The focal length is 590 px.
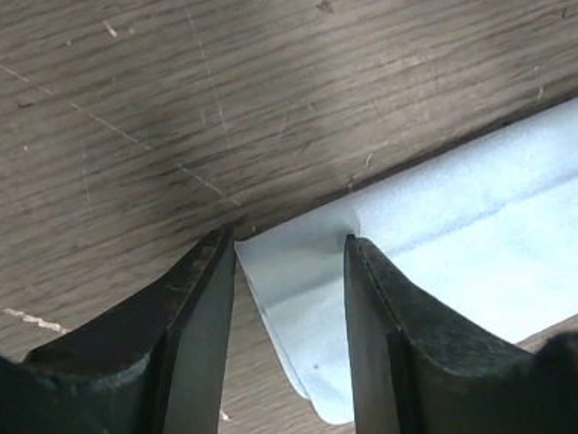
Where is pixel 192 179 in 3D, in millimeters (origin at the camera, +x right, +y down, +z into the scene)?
(-23, -9, 144)

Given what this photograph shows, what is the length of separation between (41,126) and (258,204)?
5.4 centimetres

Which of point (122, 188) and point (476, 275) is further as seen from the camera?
point (476, 275)

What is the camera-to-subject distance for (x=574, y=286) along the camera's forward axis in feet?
0.60

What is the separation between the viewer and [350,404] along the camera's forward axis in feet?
0.59

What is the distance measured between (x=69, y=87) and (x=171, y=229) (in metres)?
0.04

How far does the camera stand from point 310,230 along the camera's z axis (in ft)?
0.51

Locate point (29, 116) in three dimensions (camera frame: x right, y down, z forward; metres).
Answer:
(-0.058, -0.023, 0.130)

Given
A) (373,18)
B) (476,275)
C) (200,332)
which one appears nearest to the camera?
(200,332)

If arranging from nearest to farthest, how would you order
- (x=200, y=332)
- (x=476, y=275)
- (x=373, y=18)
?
(x=200, y=332)
(x=373, y=18)
(x=476, y=275)

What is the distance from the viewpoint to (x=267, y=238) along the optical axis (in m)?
0.15

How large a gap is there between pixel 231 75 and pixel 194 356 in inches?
2.71

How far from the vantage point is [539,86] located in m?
0.15

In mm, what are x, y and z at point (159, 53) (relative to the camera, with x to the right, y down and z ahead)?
(-29, -37, 131)

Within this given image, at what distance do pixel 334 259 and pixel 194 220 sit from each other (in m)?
0.04

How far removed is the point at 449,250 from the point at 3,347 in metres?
0.12

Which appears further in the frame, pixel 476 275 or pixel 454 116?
pixel 476 275

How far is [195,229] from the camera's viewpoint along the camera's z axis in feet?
0.49

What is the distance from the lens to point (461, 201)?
16.1 centimetres

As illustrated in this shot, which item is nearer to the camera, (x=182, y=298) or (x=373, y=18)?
(x=182, y=298)

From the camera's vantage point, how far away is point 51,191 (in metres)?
0.14

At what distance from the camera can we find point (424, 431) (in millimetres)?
64

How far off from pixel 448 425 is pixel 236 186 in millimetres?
102
